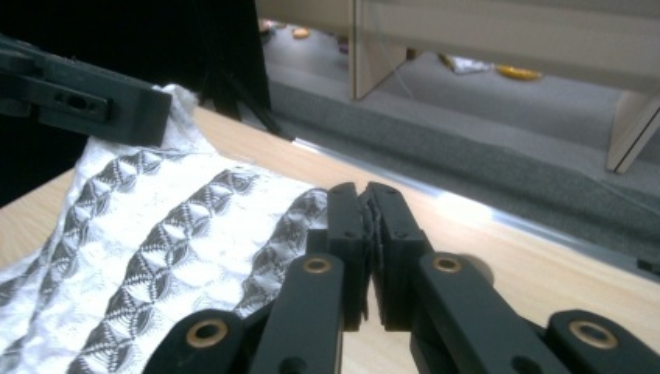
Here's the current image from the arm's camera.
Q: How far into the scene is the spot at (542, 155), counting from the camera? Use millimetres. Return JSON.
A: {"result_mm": 1412}
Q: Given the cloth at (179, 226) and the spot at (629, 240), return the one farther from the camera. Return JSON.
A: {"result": "spot at (629, 240)"}
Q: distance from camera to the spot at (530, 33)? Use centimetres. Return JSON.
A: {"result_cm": 121.6}
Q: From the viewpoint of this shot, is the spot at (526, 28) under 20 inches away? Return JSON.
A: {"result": false}
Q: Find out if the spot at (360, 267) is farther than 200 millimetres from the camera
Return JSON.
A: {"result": false}
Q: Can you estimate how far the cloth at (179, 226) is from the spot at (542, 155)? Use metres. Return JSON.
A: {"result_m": 1.613}
